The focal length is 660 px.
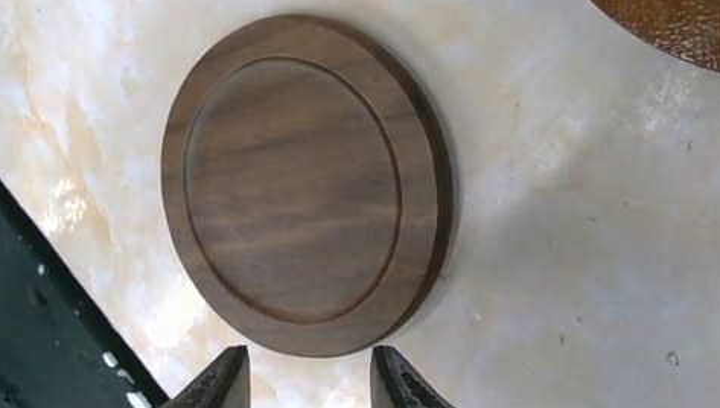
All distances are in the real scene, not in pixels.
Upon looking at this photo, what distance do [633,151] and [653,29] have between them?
2.5 centimetres

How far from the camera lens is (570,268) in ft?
0.48

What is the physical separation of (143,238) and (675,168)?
15.5 centimetres

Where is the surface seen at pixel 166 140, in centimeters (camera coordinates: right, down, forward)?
(-5.7, -1.8, 19.2)

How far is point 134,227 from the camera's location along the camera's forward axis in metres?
0.21

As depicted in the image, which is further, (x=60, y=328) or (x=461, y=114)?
(x=60, y=328)

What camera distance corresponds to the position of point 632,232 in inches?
5.48

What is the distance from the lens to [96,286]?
228 millimetres

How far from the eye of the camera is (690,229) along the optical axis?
5.27 inches

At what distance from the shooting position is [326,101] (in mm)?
164

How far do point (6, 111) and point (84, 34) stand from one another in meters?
0.05

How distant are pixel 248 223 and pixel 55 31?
0.10m

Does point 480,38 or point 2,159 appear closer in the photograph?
point 480,38

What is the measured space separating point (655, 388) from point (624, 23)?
76 millimetres

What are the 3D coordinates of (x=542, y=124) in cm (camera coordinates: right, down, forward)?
(3.9, -1.7, 14.5)

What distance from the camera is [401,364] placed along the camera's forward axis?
0.418 feet

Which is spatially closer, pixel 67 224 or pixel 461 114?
pixel 461 114

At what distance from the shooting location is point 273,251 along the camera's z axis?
0.18m

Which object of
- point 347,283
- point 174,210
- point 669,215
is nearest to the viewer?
point 669,215

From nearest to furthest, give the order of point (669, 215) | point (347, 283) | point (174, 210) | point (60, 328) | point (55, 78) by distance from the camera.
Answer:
point (669, 215) → point (347, 283) → point (174, 210) → point (55, 78) → point (60, 328)

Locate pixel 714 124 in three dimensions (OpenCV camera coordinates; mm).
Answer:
(67, -15, 130)

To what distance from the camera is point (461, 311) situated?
0.527 feet

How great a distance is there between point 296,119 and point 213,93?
0.03 metres
